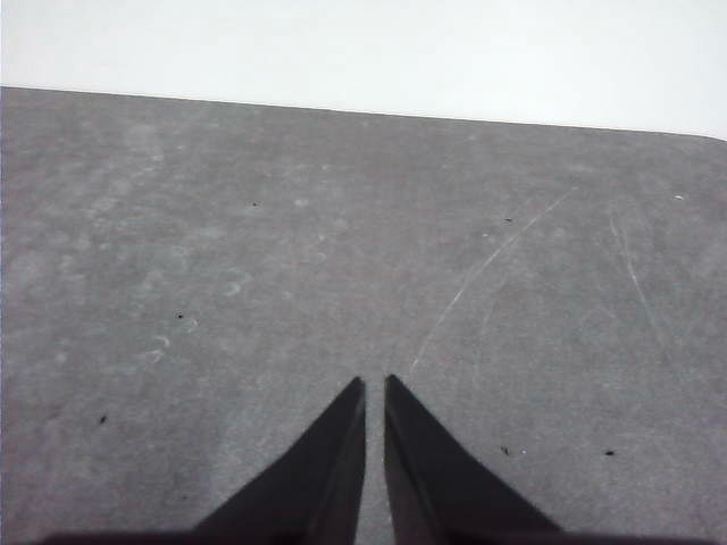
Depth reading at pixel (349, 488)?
9.4cm.
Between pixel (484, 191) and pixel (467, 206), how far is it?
4.2cm.
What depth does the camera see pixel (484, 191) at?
50.9cm.
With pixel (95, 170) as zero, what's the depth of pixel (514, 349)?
-16.2cm.
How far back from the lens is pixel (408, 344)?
31.1cm.
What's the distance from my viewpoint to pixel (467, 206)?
47.8cm.
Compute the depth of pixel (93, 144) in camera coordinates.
52.8cm.
